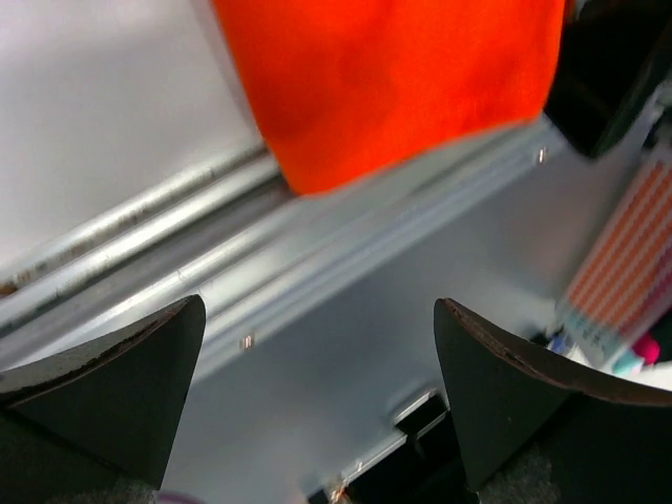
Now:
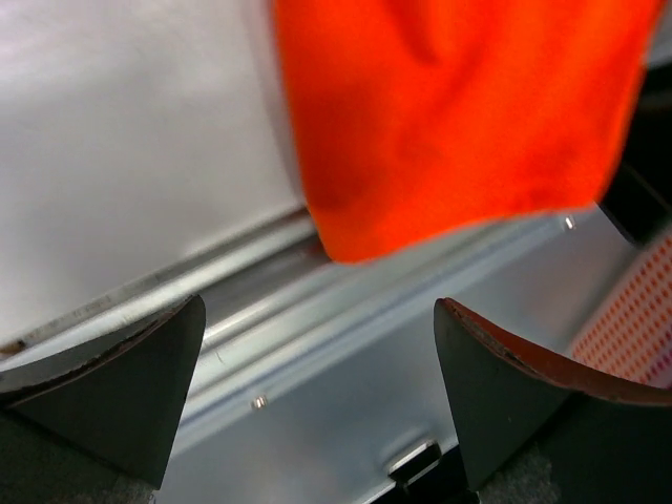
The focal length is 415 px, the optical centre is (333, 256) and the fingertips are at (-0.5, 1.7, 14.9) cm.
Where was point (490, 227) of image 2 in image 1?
[459, 160]
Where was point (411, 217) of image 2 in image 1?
[366, 146]
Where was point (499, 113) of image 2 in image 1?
[436, 32]
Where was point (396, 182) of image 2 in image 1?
[345, 110]
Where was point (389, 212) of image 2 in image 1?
[344, 142]
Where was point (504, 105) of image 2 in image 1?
[440, 23]
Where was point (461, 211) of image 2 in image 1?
[414, 135]
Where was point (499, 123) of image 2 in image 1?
[438, 42]
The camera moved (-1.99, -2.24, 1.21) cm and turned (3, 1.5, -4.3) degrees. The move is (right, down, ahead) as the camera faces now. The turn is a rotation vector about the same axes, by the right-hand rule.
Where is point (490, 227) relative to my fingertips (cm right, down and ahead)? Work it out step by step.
Match in image 1: (459, 160)
Lens distortion: small
Without the rotation = (459, 160) rotated by (-3, -1.5, 4.3) degrees = (452, 192)
Shift in x = 452 - 490 = -38 px
Pixels from centre = 452 - 333 = 119 px
Depth = (focal length * move right - pixels from centre * move ahead) / shift = (415 * (-1.99) - 119 * 1.21) / (-38) = (-825.85 - 143.99) / (-38) = -969.84 / (-38) = 25.5 cm
Right of the camera = (x - centre x) * depth / focal length = (490 - 333) * 25.5 / 415 = 9.6 cm
Down from the camera = (y - centre y) * depth / focal length = (227 - 256) * 25.5 / 415 = -1.8 cm
Offset = (right, down, depth) - fingertips = (9.6, -1.8, 25.5) - (-0.5, 1.7, 14.9) = (10.1, -3.5, 10.6) cm
Between the fingers? no
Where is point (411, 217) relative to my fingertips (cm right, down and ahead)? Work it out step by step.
Match in image 1: (366, 146)
Lens distortion: small
Without the rotation = (366, 146) rotated by (-3, -1.5, 4.3) degrees = (362, 171)
Shift in x = 362 - 411 = -49 px
Pixels from centre = 362 - 333 = 29 px
Depth = (focal length * move right - pixels from centre * move ahead) / shift = (415 * (-1.99) - 29 * 1.21) / (-49) = (-825.85 - 35.09) / (-49) = -860.94 / (-49) = 17.6 cm
Right of the camera = (x - centre x) * depth / focal length = (411 - 333) * 17.6 / 415 = 3.3 cm
Down from the camera = (y - centre y) * depth / focal length = (217 - 256) * 17.6 / 415 = -1.7 cm
Offset = (right, down, depth) - fingertips = (3.3, -1.7, 17.6) - (-0.5, 1.7, 14.9) = (3.8, -3.4, 2.7) cm
Between the fingers? no
